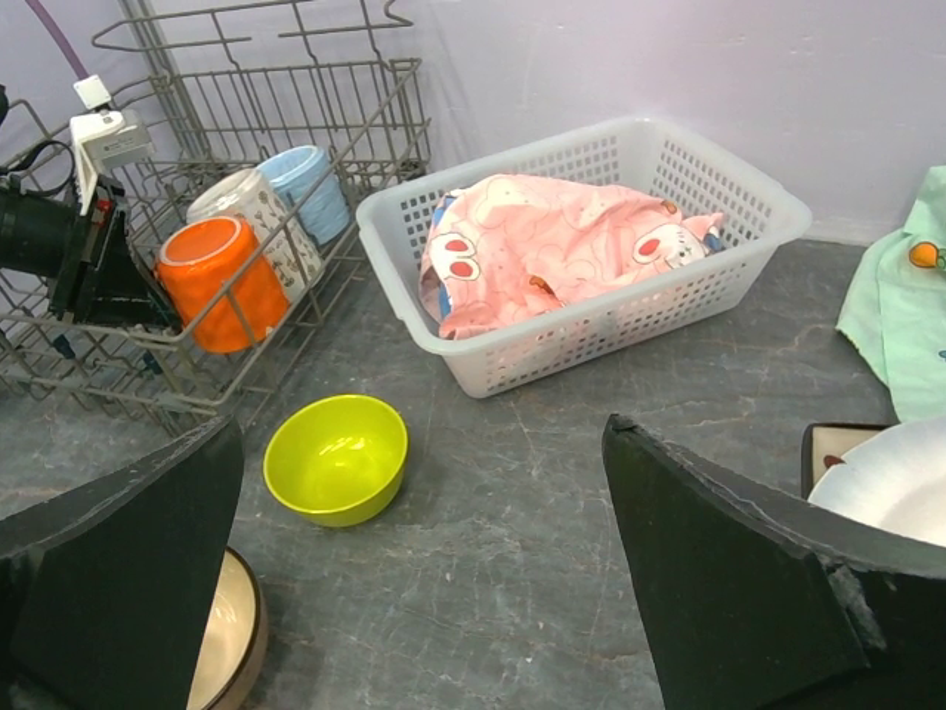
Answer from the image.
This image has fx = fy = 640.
Suppose a robot drags the orange mug a little to the right. Relative to the image, is that toward the centre or away from the centre? toward the centre
Suppose a camera move to centre the orange mug is too large. Which side of centre will the orange mug end up on, left or right? right
